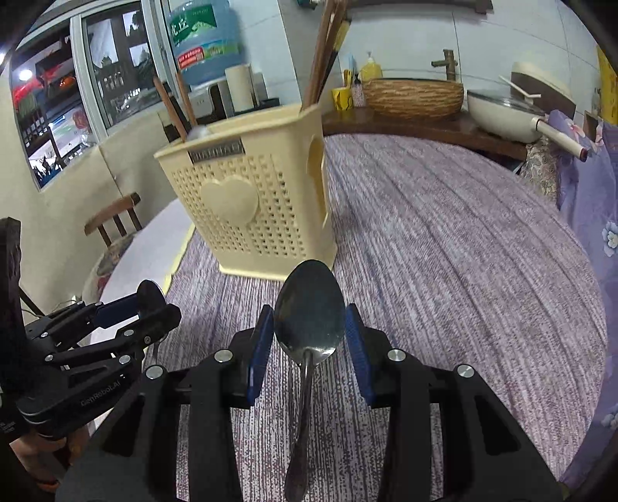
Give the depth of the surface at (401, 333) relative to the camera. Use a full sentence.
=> Relative to the camera, the surface at (401, 333) sits at a depth of 6.8in.
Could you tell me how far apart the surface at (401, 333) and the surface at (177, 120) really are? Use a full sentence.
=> Taking depth into account, the surface at (401, 333) and the surface at (177, 120) are 11.3in apart.
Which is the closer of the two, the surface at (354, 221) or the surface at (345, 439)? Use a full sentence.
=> Between the surface at (345, 439) and the surface at (354, 221), the nearer to the camera turns out to be the surface at (345, 439).
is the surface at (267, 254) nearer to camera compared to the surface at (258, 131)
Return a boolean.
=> False
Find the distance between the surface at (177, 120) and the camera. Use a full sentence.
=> The range from the camera to the surface at (177, 120) is 7.3in.
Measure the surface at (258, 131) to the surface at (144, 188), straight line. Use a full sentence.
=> The estimated distance from the surface at (144, 188) to the surface at (258, 131) is 37.4in.
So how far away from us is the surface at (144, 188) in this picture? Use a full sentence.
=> The surface at (144, 188) has a depth from the camera of 31.4in.
